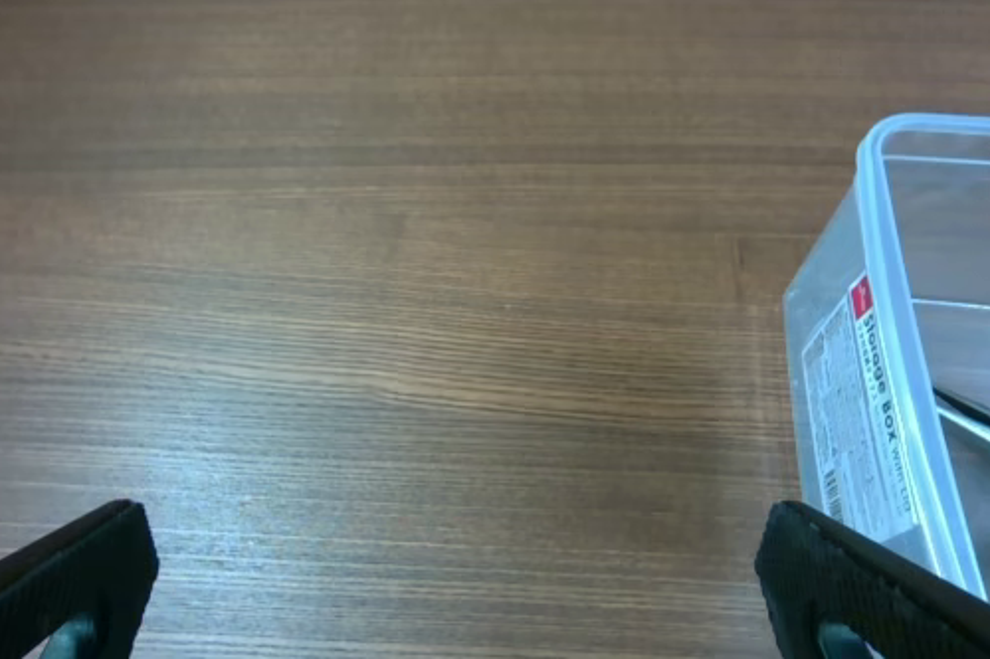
Operator: fingertips to the white label at (860, 444) under 8.9 cm?
Robot: No.
Operator: How deep is the container at (943, 289) relative to the fingertips, in the gripper's pointing direction?
Robot: Around 18.5 cm.
Operator: Looking at the image, how far left or right of the fingertips is the container at (943, 289)?
Robot: Right by 21.3 cm.
